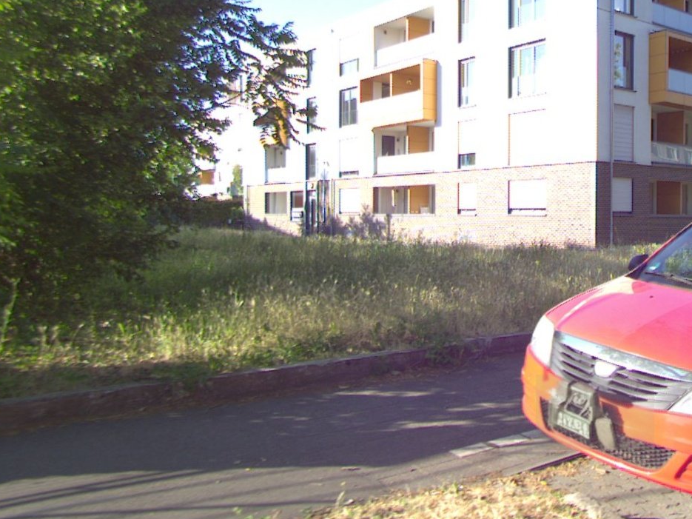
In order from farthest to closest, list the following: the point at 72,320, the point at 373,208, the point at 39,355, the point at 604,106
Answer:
the point at 373,208 > the point at 604,106 > the point at 72,320 > the point at 39,355

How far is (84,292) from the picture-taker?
12.1 metres

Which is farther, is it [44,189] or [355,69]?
[355,69]

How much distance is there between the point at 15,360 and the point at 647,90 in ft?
93.0

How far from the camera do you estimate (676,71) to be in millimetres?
28825

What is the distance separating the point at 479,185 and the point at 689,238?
29818 millimetres

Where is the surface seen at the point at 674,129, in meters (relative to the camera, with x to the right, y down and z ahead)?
(15.05, -5.71, 31.65)

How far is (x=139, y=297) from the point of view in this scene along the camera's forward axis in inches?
429

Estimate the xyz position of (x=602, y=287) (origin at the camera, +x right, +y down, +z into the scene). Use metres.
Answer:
(1.56, 0.17, 4.30)

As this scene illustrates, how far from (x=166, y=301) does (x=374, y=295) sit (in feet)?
10.9

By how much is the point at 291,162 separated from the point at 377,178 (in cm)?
1074

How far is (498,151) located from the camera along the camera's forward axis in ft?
107

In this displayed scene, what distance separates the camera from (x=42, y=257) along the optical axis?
1121 cm

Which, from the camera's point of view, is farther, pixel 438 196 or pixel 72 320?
pixel 438 196

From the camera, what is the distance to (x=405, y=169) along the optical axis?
130 feet

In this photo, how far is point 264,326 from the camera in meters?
7.75

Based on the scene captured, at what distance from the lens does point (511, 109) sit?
105 ft

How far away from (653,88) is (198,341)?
2731 cm

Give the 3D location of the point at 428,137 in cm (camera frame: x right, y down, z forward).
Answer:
(454, -650, 4012)

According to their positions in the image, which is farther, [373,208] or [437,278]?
[373,208]

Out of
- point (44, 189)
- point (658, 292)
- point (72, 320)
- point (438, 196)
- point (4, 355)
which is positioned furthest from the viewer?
point (438, 196)

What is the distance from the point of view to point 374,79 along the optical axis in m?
41.7

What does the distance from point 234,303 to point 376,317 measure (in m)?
1.88
